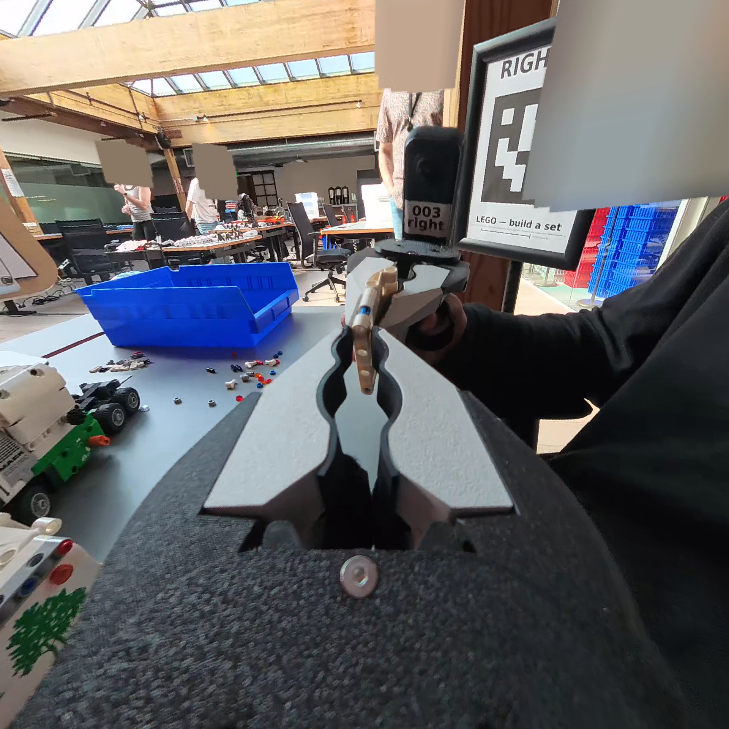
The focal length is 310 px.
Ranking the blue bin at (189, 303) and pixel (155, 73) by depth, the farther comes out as pixel (155, 73).
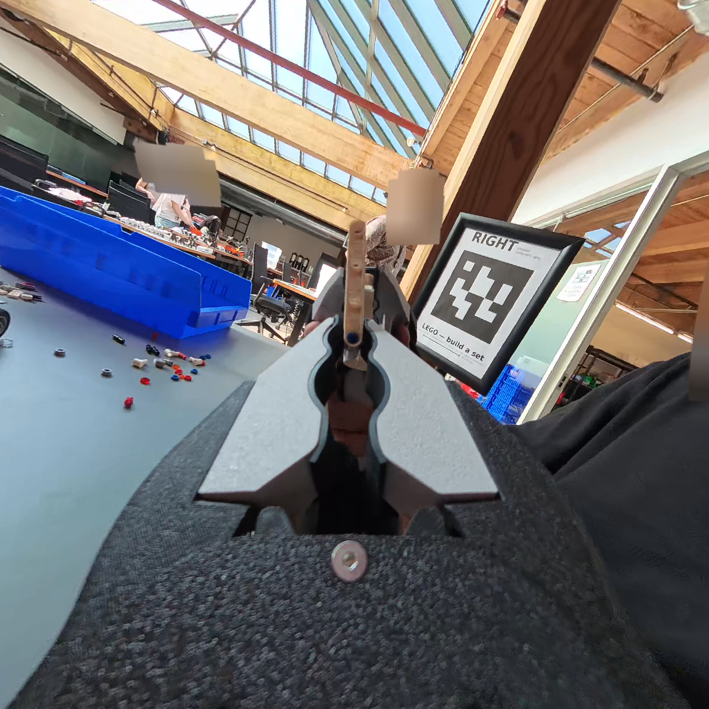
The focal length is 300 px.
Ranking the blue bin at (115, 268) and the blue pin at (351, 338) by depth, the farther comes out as the blue bin.
